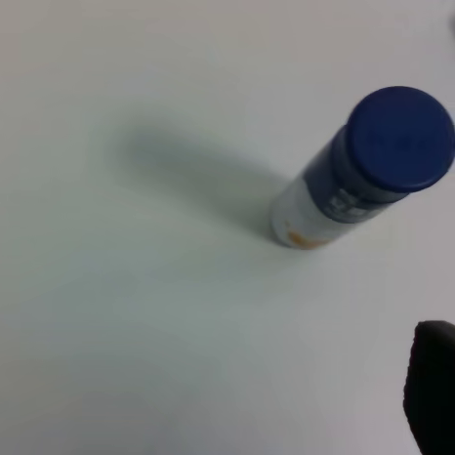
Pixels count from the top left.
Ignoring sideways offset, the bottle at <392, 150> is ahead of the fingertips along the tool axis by 6.2 inches.
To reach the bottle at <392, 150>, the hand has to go right.
